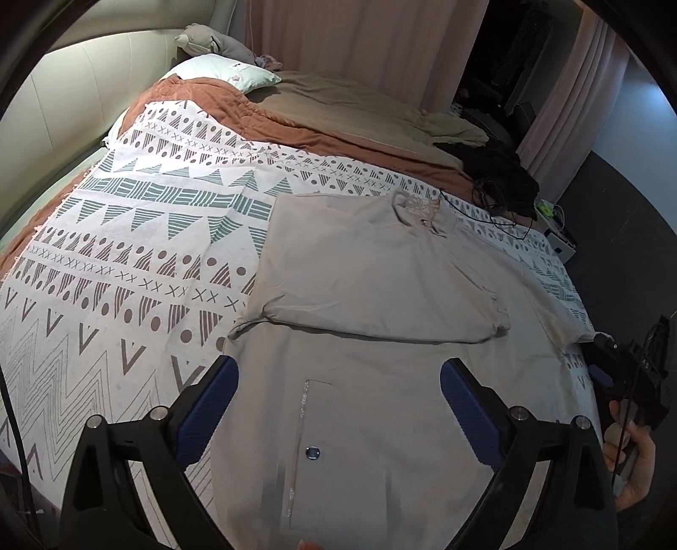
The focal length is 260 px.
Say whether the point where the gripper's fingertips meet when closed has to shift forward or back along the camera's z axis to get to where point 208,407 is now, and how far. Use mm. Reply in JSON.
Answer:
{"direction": "back", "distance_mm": 52}

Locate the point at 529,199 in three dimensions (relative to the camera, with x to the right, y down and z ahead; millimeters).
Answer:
(800, -359, 817)

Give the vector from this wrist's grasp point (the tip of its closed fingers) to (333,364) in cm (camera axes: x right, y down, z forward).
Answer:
(-0.3, 5.5, 16.1)

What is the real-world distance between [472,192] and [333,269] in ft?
2.320

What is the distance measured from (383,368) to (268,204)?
0.357 meters

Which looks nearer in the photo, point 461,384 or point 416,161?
point 461,384

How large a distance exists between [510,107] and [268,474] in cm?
232.9

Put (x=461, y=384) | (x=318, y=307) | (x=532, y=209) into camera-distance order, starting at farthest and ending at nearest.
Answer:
1. (x=532, y=209)
2. (x=318, y=307)
3. (x=461, y=384)

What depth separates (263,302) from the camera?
30.7 centimetres

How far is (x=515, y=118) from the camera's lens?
1235 millimetres

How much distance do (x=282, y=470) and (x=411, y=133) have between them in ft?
3.826

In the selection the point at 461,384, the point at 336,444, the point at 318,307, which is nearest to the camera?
the point at 461,384

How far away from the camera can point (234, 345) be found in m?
0.268

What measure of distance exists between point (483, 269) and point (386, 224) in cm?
25.5

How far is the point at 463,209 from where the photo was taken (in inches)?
28.44

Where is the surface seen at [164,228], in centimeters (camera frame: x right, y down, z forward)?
(-28.0, -9.4, 35.2)

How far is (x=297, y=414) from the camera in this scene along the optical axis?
241 millimetres

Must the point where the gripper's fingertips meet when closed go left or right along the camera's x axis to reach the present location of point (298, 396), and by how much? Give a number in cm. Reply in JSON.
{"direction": "left", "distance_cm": 3.9}

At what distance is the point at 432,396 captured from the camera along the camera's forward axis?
293 millimetres

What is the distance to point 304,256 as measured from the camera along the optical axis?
0.392 m

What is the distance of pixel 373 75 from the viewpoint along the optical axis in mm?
1048

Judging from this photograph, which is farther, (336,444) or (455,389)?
(336,444)

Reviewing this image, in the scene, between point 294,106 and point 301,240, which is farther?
point 294,106

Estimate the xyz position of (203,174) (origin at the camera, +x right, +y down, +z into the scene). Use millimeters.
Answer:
(-287, -244, 477)

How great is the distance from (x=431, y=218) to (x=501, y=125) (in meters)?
1.510

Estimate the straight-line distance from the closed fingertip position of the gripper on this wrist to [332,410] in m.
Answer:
0.156

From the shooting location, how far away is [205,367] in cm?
24.5
